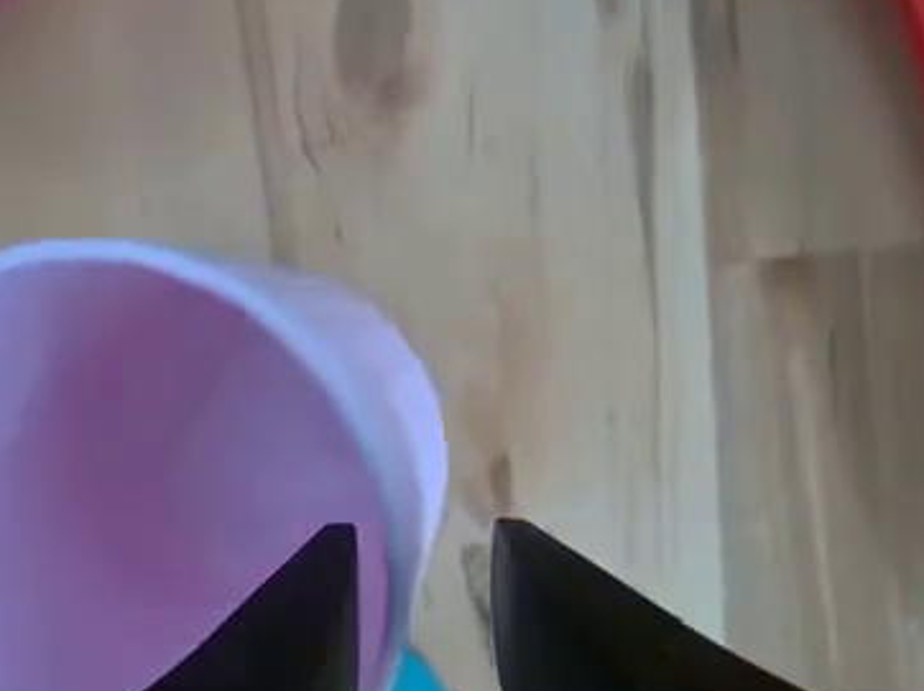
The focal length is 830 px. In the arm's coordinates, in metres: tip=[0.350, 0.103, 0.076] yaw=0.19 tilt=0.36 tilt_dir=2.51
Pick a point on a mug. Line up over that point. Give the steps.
Mug: pixel (131, 406)
Going straight down, the gripper lands at: (483, 460)
Offset right in the image ≈ -0.068 m
Offset up in the image ≈ 0.014 m
Image right, in the arm's axes = (cos(yaw), sin(yaw)) = (cos(0.19), sin(0.19)) = (0.982, 0.189)
Image up, in the arm's axes = (-sin(yaw), cos(yaw)) = (-0.189, 0.982)
Move = offset right × image right + offset up × image up = -0.068 × (0.982, 0.189) + 0.014 × (-0.189, 0.982) = (-0.069, 0.001) m
Goal = tip + move = (0.350, 0.103) + (-0.069, 0.001) = (0.281, 0.104) m
Length of the move = √((-0.069)² + 0.001²) = 0.069 m
Lined up before the move (within 0.02 m)? 0.069 ≥ 0.02, so no
